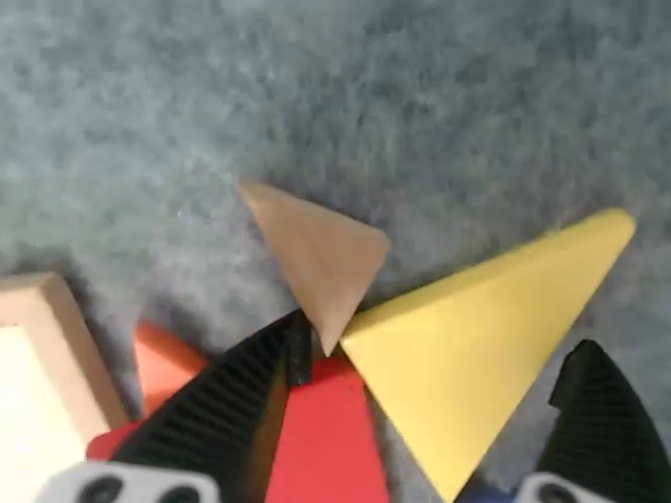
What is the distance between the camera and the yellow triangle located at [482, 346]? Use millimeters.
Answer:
110
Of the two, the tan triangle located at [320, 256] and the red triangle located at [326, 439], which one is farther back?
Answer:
red triangle
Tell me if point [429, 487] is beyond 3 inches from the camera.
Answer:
yes
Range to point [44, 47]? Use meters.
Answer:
0.097
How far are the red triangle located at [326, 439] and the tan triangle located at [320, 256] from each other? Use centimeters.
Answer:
5.8
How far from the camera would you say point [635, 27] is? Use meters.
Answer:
0.091
